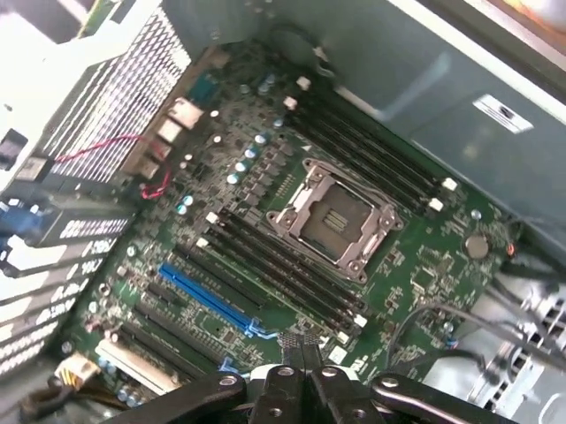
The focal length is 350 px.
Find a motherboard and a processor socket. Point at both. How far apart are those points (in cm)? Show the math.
Motherboard: at (299, 220), depth ≈ 29.1 cm
Processor socket: at (327, 218), depth ≈ 29.9 cm
Difference across the image ≈ 2.5 cm
Depth difference = 29.9 - 29.1 = 0.8 cm
Straight-line distance = √(difference across the image² + depth difference²) = √(2.5² + 0.8²) = 2.6 cm
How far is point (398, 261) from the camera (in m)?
0.30
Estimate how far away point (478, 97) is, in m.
0.19
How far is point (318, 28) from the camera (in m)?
0.23
